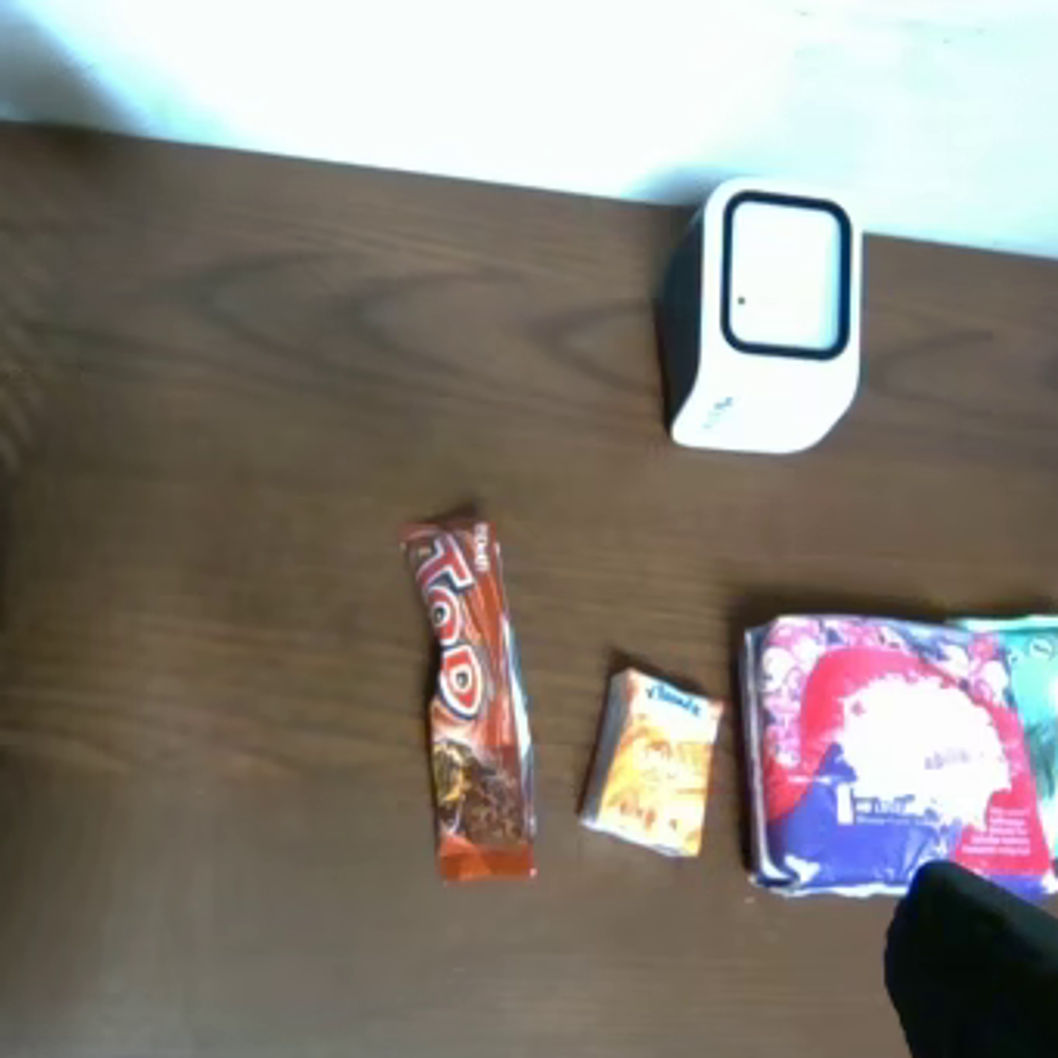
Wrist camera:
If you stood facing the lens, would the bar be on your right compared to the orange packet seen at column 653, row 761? yes
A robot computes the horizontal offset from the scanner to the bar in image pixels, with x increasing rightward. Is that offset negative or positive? negative
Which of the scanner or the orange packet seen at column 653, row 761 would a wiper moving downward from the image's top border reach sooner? the scanner
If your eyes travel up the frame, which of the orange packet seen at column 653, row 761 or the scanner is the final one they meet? the scanner
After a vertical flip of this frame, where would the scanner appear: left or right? right
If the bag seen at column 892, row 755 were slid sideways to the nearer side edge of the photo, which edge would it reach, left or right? right
